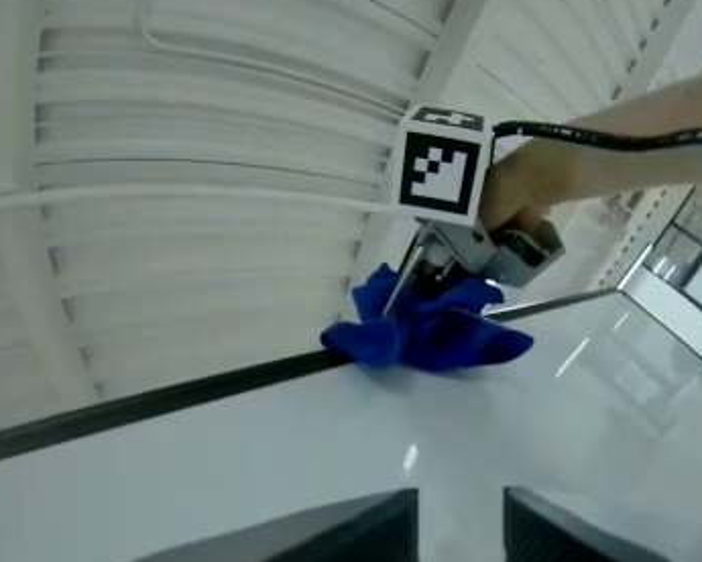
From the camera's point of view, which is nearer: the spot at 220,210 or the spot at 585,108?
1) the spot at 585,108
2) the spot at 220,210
2) the spot at 220,210

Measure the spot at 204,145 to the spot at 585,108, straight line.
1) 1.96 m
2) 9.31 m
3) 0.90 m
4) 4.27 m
1) 1.96 m

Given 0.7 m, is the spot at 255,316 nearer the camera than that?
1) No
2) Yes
1) No

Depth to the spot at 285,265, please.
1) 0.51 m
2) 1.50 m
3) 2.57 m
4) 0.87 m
2) 1.50 m

